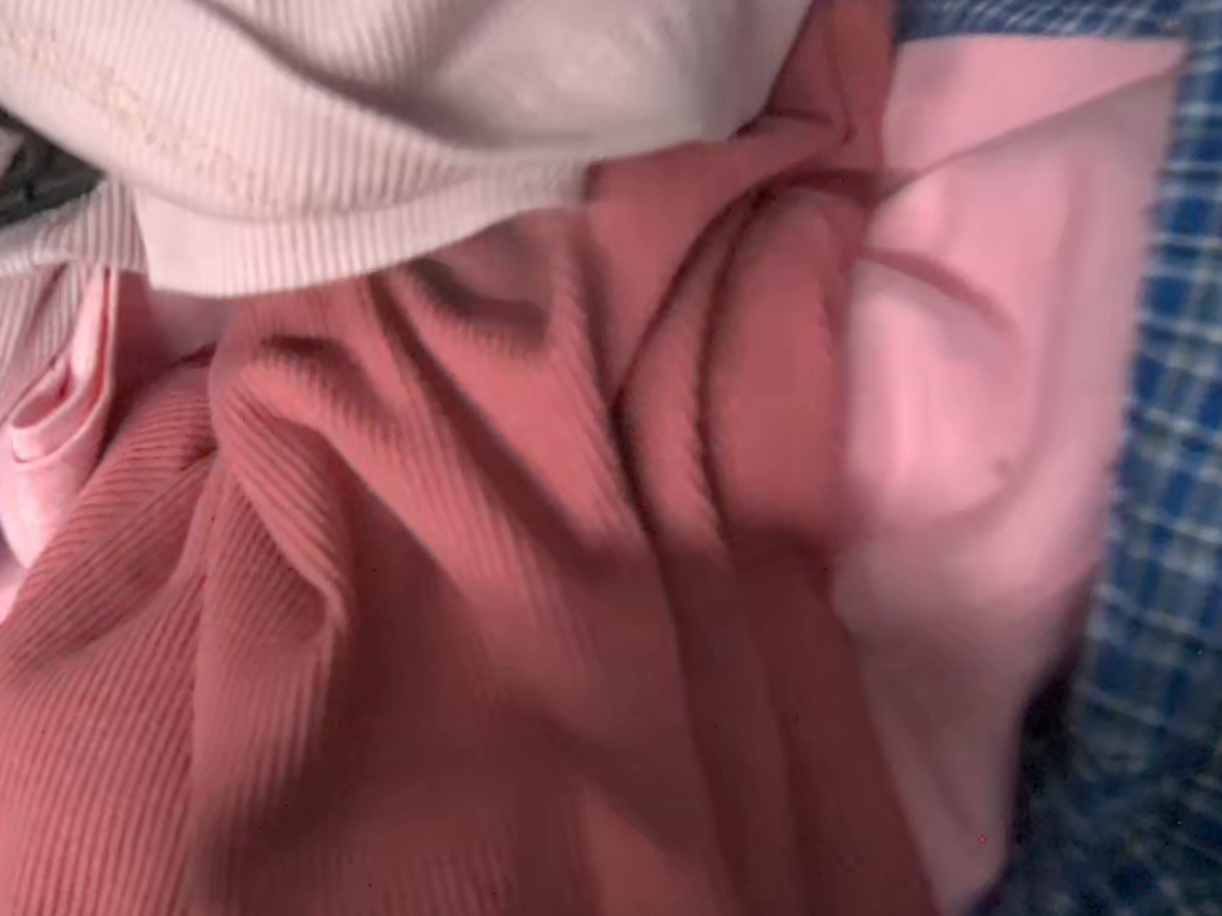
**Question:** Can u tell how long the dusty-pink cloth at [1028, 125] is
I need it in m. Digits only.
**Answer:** 0.108

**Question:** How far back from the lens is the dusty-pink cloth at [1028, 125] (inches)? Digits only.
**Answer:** 5.4

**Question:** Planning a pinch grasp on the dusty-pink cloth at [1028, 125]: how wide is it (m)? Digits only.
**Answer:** 0.030

